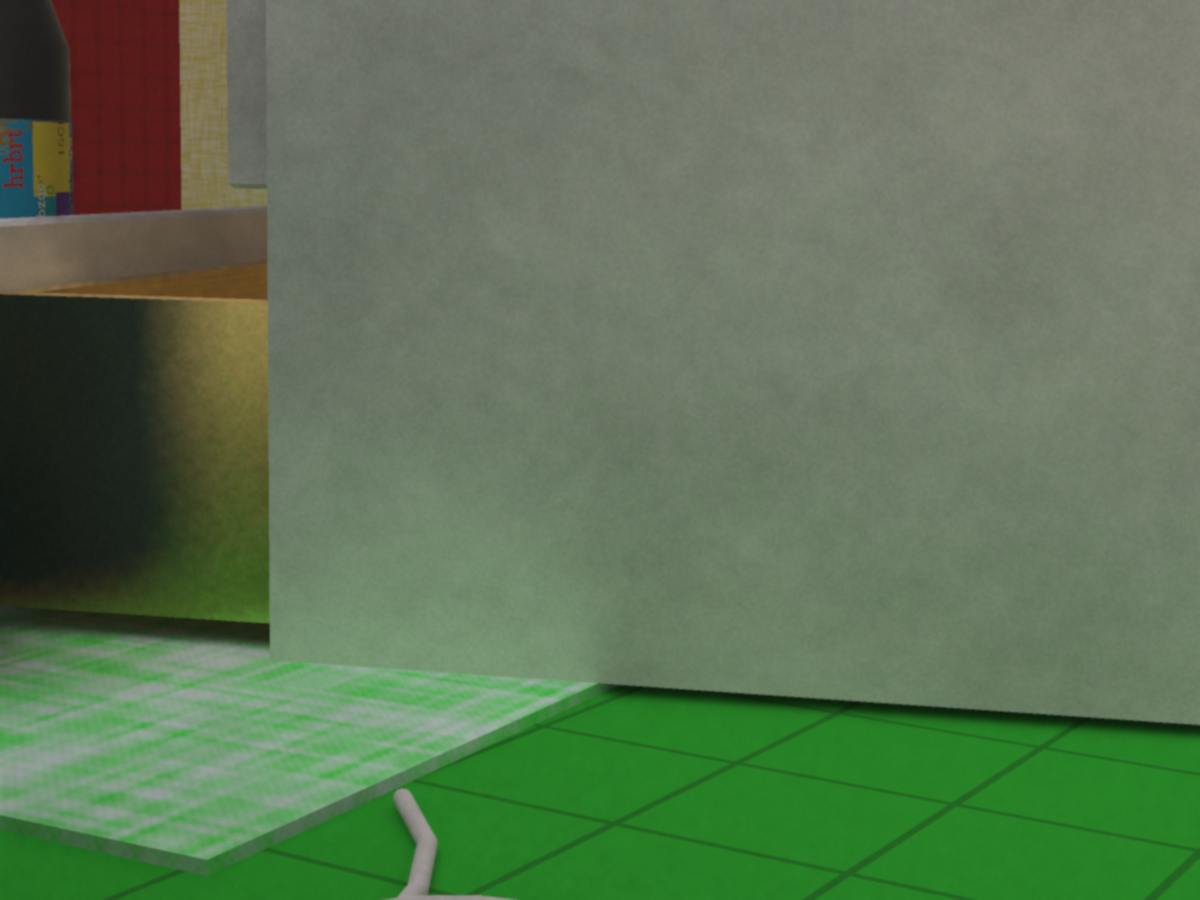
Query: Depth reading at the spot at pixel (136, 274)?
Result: Around 0.513 m
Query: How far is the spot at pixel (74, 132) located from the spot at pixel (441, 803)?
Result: Around 3.344 m
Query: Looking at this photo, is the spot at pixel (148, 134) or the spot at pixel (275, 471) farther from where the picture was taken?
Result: The spot at pixel (148, 134)
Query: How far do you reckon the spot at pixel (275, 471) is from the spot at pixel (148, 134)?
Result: Around 3.379 m
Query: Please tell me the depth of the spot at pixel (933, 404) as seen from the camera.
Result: Around 0.390 m
